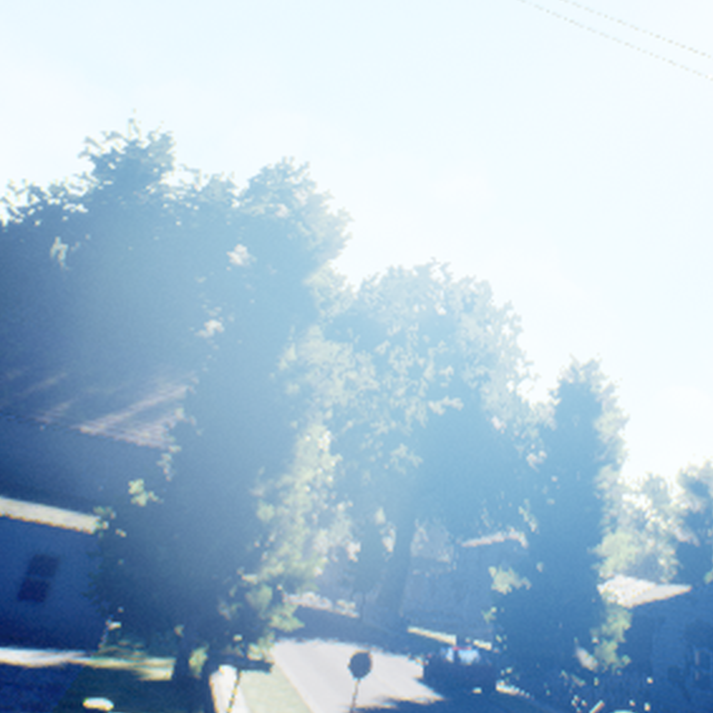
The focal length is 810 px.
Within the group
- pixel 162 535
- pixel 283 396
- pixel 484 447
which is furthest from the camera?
pixel 484 447

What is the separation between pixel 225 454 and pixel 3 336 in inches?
726

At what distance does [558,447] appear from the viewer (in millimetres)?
42387

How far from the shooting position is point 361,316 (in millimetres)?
77216

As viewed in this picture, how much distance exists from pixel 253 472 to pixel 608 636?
22762 mm

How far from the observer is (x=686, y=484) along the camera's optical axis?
6970 centimetres

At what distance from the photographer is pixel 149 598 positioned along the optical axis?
88.3 feet

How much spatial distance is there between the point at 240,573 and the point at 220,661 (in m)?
12.1

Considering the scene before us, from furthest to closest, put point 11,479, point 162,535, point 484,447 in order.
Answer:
point 484,447 > point 11,479 > point 162,535

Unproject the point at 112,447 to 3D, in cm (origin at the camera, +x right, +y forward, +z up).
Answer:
(-970, 3746, -322)

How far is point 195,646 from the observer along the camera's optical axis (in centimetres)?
2786

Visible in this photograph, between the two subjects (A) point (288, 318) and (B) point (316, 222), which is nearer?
(A) point (288, 318)

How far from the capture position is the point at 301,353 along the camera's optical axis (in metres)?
29.6

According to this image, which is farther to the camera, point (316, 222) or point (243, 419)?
point (316, 222)

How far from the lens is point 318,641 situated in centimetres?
4904

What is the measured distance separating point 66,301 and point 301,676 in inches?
980

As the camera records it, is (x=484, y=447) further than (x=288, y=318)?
Yes

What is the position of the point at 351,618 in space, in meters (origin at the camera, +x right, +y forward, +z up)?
(0.52, 72.51, -20.30)

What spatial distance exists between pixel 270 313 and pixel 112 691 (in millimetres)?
11250

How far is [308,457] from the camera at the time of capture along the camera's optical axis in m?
28.6

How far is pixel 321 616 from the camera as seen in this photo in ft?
231

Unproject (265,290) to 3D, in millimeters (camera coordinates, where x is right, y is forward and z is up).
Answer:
(-2811, 28040, 2440)

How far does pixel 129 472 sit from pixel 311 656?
39.6ft
